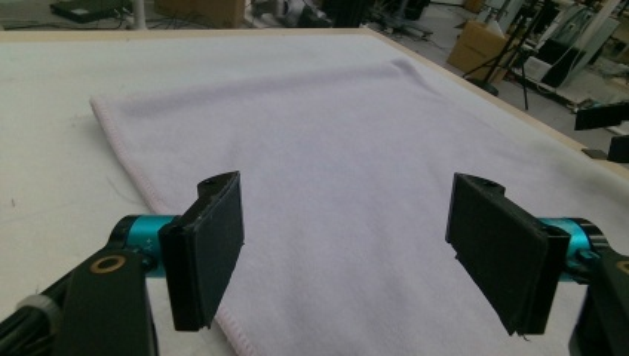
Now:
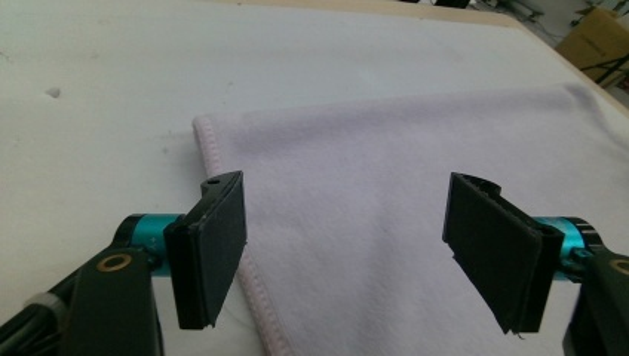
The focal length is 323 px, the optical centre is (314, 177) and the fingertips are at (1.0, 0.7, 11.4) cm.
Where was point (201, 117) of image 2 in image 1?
[96, 97]
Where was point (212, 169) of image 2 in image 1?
[115, 142]
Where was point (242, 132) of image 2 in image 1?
[130, 108]
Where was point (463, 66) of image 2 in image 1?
[316, 61]
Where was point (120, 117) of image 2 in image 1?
[35, 111]
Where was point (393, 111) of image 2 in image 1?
[246, 86]
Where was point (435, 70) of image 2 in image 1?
[291, 65]
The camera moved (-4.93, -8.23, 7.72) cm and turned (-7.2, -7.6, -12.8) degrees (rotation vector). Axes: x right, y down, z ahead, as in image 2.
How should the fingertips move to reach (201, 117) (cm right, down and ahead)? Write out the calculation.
Same point in image 1: (96, 97)
Lens distortion: small
Without the rotation = (96, 97) rotated by (7.2, 7.6, 12.8) degrees = (171, 19)
Disparity in y = 19 - 117 = -98 px
Pixels from centre = 19 - 177 = -158 px
Depth = (focal length · move down - pixels from centre · move ahead) / disparity = (323 · (-8.23) - (-158) · 7.72) / (-98) = (-2658.29 - (-1219.76)) / (-98) = -1438.53 / (-98) = 14.7 cm
Right of the camera = (x - centre x) · depth / focal length = (201 - 314) · 14.7 / 323 = -5.1 cm
Down from the camera = (y - centre y) · depth / focal length = (117 - 177) · 14.7 / 323 = -2.7 cm
Offset = (right, down, depth) - fingertips = (-5.1, -2.7, 14.7) - (1.0, 0.7, 11.4) = (-6.1, -3.4, 3.3) cm
Is that point where the fingertips would close? no
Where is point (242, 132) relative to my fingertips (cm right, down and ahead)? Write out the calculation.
Same point in image 1: (130, 108)
Lens distortion: small
Without the rotation = (130, 108) rotated by (7.2, 7.6, 12.8) degrees = (200, 36)
Disparity in y = 36 - 132 = -96 px
Pixels from centre = 36 - 177 = -141 px
Depth = (focal length · move down - pixels from centre · move ahead) / disparity = (323 · (-8.23) - (-141) · 7.72) / (-96) = (-2658.29 - (-1088.52)) / (-96) = -1569.77 / (-96) = 16.4 cm
Right of the camera = (x - centre x) · depth / focal length = (242 - 314) · 16.4 / 323 = -3.7 cm
Down from the camera = (y - centre y) · depth / focal length = (132 - 177) · 16.4 / 323 = -2.3 cm
Offset = (right, down, depth) - fingertips = (-3.7, -2.3, 16.4) - (1.0, 0.7, 11.4) = (-4.7, -3.0, 5.0) cm
Is that point where the fingertips would close? no
